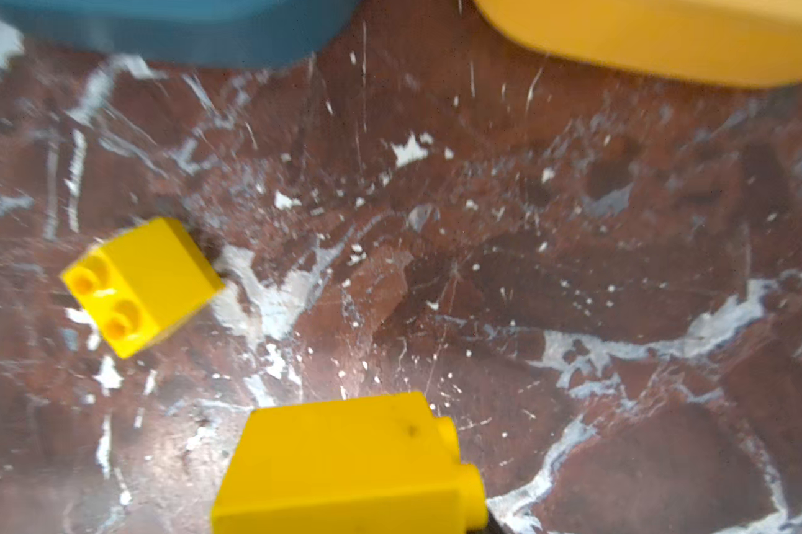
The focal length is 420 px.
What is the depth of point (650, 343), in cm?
16.0
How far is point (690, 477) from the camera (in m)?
0.164
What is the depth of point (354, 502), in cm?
6.3
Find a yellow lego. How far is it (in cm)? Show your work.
Position in the image: (141, 283)
Edges: (112, 238), (175, 327)
Size in pixels = √((175 − 112)² + (327 − 238)²) = 109 px
Real size ≈ 3.4 cm
Depth = focal length × real size / size in pixels = 420 × 3.4 / 109 = 13.1 cm
